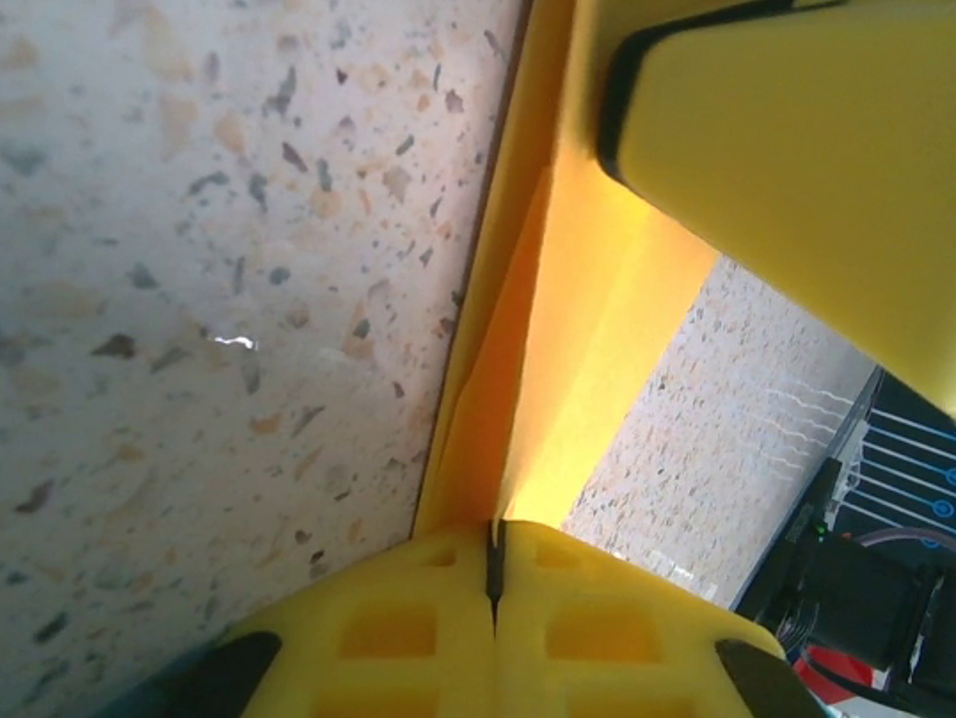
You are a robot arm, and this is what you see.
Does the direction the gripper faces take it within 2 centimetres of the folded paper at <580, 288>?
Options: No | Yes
No

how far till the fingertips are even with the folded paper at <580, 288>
1.7 centimetres

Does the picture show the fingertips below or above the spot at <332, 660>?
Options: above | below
above

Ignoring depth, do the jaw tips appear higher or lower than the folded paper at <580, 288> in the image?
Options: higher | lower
lower

